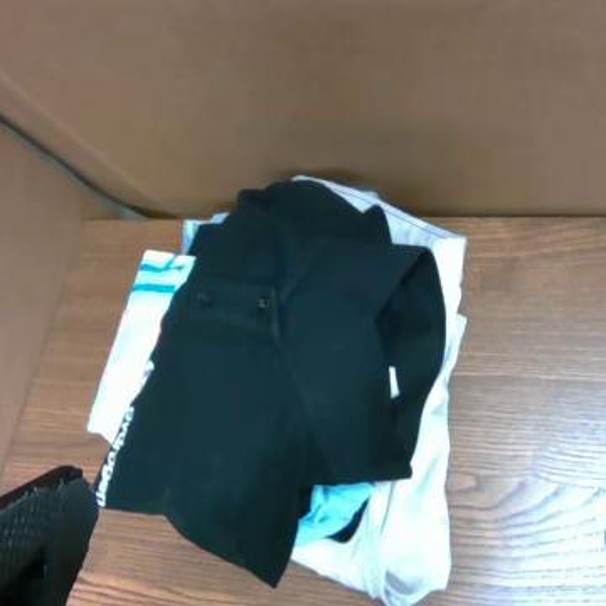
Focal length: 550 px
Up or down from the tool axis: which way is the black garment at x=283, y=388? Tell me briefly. The gripper should go down.
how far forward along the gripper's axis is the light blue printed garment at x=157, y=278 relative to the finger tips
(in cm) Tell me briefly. Still 33.9 cm.
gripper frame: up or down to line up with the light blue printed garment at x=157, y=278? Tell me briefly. Move down.
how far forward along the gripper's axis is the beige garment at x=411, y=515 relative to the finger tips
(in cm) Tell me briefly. Still 23.7 cm.
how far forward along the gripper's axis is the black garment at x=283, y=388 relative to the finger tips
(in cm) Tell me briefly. Still 20.6 cm.
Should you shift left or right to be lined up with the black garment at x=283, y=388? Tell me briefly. Left, I think.
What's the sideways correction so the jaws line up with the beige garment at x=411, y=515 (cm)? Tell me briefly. I'd say 4.7 cm to the right.
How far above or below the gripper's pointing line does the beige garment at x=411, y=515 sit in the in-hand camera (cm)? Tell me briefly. It's 26.1 cm down.
